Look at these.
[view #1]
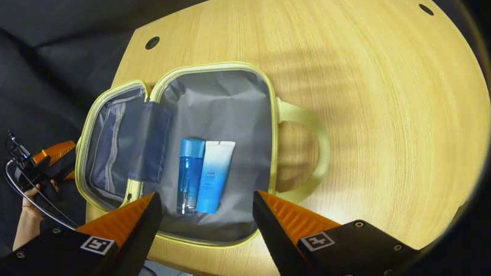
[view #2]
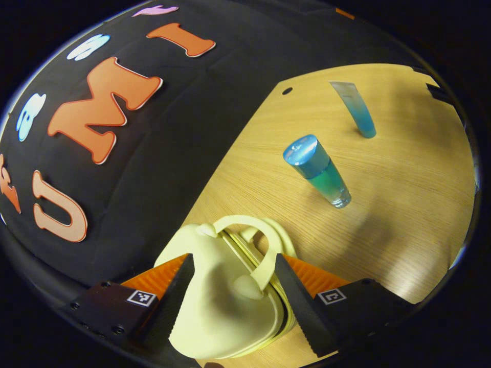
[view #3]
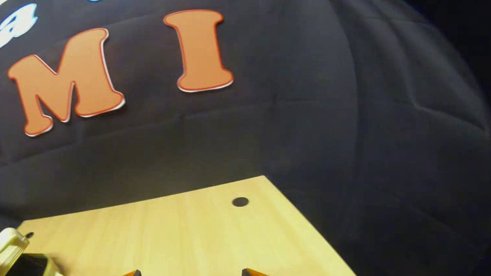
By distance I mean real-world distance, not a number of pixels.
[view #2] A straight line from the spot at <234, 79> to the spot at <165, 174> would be 56.5 centimeters long.
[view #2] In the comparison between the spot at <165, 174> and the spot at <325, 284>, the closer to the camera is the spot at <325, 284>.
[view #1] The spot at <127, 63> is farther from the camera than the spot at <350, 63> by 19.1 centimeters.
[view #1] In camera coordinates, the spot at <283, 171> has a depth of 29.7 centimeters.
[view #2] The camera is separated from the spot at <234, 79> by 60.0 centimeters.
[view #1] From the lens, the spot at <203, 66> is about 29.1 centimeters away.
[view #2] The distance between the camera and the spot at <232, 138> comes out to 69.2 centimeters.
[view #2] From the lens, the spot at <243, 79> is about 62.1 centimeters away.
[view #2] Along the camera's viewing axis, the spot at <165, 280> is 7.9 centimeters out.
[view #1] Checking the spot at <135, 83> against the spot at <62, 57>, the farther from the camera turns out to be the spot at <62, 57>.
